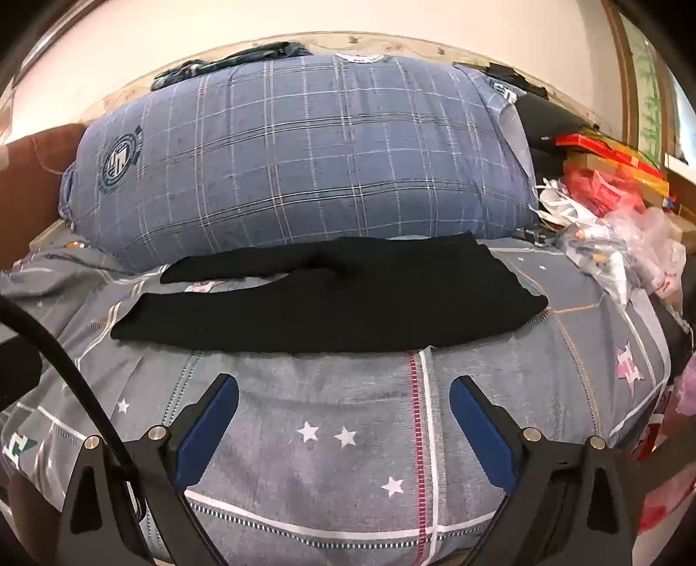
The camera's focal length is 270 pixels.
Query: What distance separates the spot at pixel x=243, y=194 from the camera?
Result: 474mm
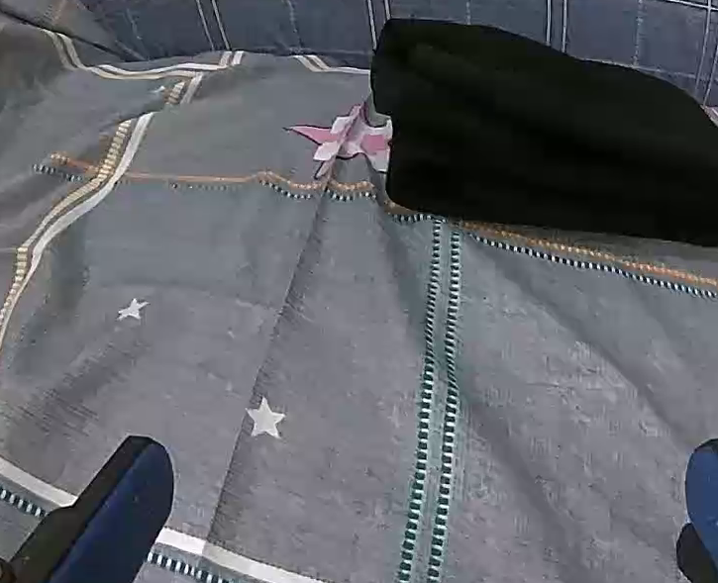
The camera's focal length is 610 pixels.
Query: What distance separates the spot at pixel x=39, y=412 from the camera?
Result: 236mm
